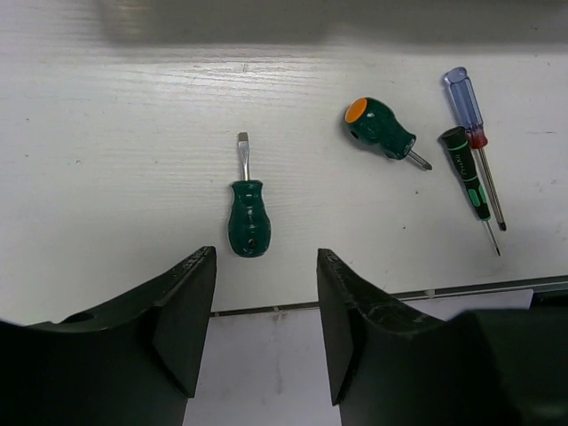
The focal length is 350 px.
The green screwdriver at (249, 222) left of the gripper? Yes.
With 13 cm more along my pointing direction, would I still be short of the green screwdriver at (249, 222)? No.
